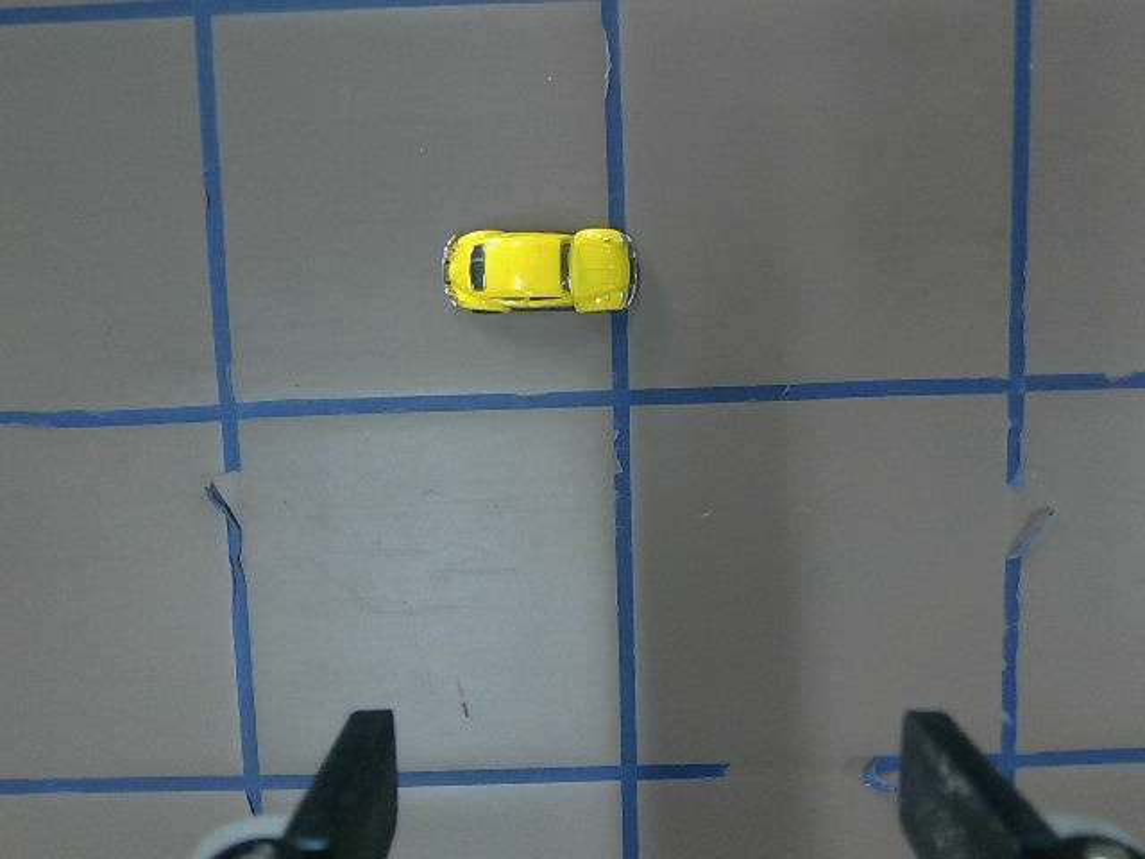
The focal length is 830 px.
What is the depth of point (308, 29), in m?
0.49
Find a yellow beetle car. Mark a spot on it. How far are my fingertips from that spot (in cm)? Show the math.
Where the fingertips would meet: pixel (641, 730), depth: about 16.0 cm
Yellow beetle car: pixel (494, 272), depth: about 46.6 cm
Forward = object depth - fingertip depth = 46.6 - 16.0 = 30.6 cm
Right of the fingertips: about -5.9 cm
Down from the fingertips: about -14.7 cm
Straight-line distance = sqrt(forward^2 + right^2 + down^2) = sqrt(30.6^2 + (-5.9)^2 + (-14.7)^2) = 34.5 cm
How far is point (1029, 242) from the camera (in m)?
0.50
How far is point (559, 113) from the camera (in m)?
0.49
